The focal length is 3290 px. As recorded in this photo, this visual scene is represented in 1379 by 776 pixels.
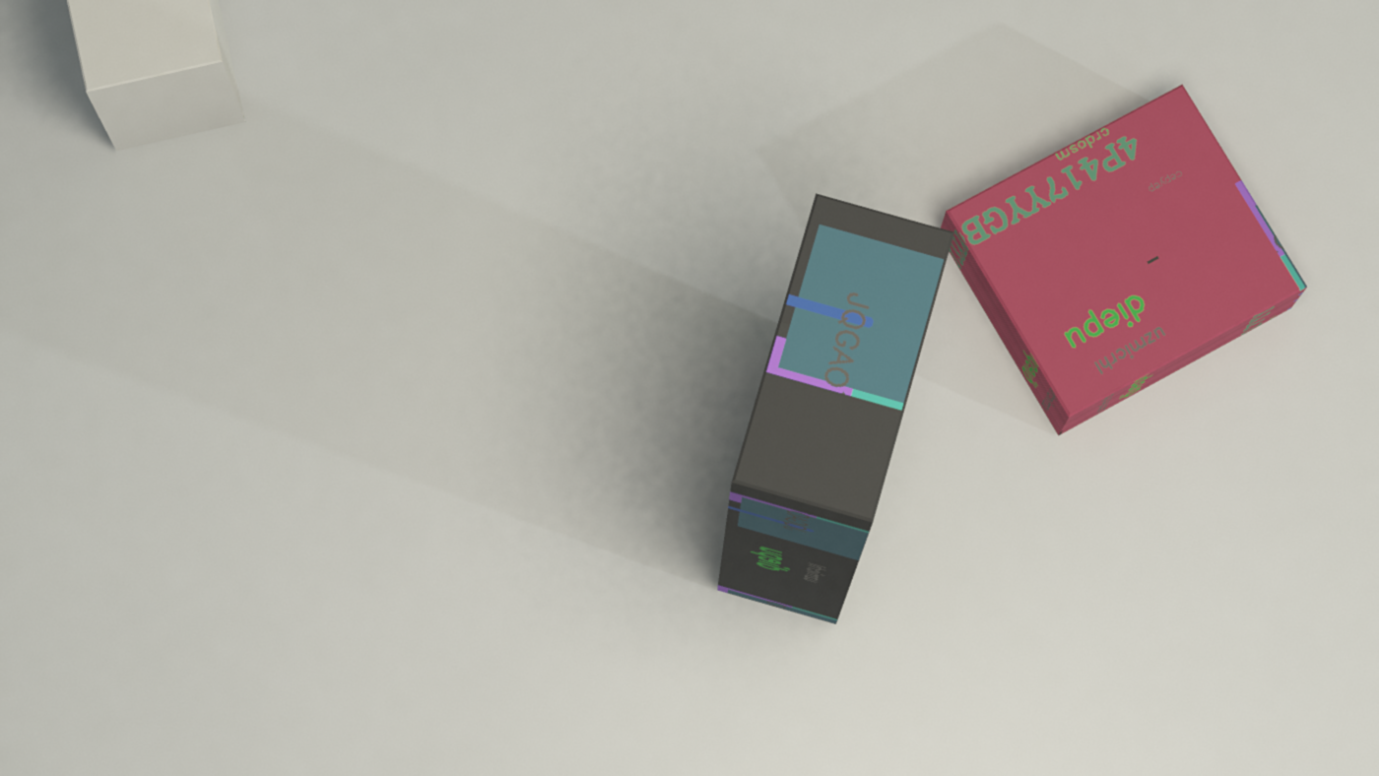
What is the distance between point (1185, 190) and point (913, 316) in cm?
19.1

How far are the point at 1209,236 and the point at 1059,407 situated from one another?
73 mm

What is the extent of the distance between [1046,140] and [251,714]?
0.318 metres

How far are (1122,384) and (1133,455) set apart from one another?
3.4 cm

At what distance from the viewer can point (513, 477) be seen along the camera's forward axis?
105.3 cm

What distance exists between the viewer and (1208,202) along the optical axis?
1047mm

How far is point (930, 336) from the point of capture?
3.495 ft

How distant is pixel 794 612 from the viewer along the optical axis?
1.042 metres

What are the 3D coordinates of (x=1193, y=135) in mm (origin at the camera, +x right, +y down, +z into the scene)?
(161, -81, 1052)

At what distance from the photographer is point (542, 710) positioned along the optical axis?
1.036 meters

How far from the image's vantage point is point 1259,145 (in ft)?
3.550

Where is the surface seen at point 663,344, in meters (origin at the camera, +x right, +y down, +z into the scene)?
(-0.008, -0.014, 1.064)

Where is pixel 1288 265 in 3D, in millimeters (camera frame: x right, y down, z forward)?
(190, -39, 1043)

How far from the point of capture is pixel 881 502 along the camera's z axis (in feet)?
3.453

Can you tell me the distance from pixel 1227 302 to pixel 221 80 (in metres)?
0.325

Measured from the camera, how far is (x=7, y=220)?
107.0 cm

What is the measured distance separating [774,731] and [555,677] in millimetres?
71

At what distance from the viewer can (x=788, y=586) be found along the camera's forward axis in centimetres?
100.2
